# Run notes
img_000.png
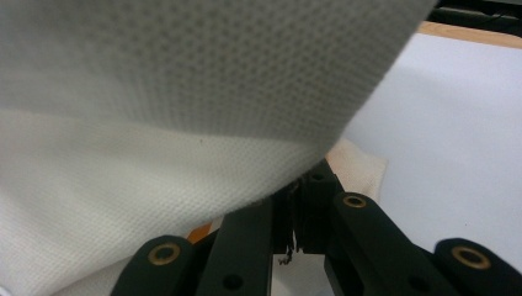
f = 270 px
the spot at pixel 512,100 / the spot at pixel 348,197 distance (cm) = 23.8
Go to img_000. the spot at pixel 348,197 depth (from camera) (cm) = 7.5
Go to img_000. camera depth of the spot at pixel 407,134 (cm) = 20.0
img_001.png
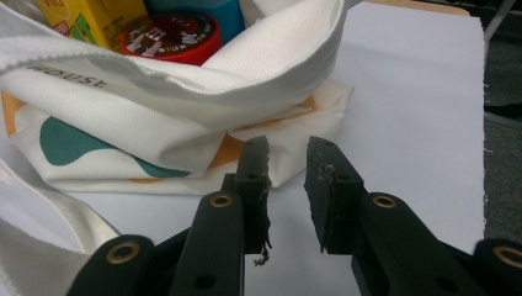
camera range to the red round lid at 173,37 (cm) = 16.5
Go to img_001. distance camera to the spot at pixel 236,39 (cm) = 15.0
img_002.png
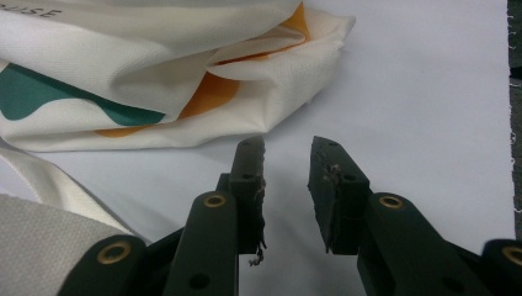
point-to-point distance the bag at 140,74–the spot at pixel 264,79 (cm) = 5.5
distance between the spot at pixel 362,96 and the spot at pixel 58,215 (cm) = 16.3
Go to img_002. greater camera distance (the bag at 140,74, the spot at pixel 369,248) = bag at 140,74
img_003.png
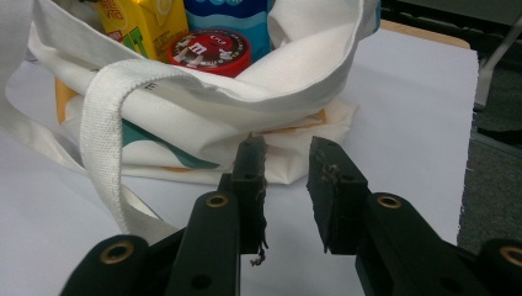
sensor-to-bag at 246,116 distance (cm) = 16.2
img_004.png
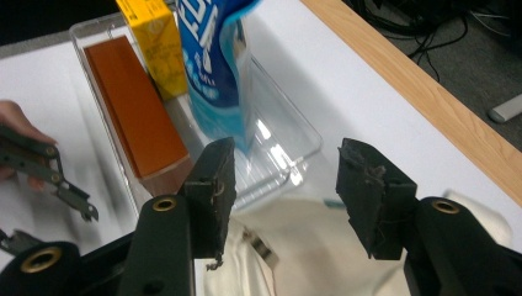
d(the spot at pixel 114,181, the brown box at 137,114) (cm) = 8.2
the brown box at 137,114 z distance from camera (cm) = 25.4
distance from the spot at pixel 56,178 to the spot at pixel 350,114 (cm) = 31.5
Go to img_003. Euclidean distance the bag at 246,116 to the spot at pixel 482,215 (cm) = 106.0
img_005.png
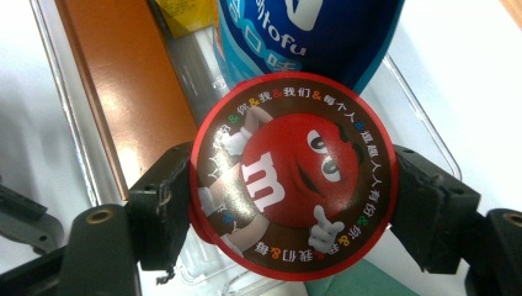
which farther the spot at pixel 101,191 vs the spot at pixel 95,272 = spot at pixel 101,191
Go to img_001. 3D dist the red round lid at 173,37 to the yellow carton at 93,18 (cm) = 5.1
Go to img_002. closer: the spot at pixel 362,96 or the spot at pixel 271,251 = spot at pixel 271,251
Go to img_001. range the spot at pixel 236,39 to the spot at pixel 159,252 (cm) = 12.2
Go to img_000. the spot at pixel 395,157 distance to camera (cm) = 18.7
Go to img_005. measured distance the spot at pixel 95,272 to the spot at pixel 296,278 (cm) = 5.6
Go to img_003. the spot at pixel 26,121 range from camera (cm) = 20.2
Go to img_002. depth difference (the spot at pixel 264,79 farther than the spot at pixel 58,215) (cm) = 6.1
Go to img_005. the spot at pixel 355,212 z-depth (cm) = 8.6
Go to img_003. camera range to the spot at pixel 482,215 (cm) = 87.8
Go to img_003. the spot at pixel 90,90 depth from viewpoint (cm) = 8.6
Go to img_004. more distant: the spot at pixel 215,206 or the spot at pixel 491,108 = spot at pixel 491,108
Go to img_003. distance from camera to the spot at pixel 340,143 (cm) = 19.6
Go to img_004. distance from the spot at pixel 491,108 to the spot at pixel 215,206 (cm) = 154.1
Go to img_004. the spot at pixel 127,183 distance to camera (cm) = 28.2
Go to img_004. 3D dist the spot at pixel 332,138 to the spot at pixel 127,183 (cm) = 23.7
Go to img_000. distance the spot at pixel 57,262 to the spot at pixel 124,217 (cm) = 3.4
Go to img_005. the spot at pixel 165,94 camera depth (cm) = 14.5
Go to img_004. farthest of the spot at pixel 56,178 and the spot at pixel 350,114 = spot at pixel 350,114
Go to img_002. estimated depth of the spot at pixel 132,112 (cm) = 13.3
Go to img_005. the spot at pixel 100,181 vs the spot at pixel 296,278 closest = spot at pixel 296,278
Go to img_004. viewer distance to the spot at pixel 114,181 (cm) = 28.4
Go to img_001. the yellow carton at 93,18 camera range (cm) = 16.4
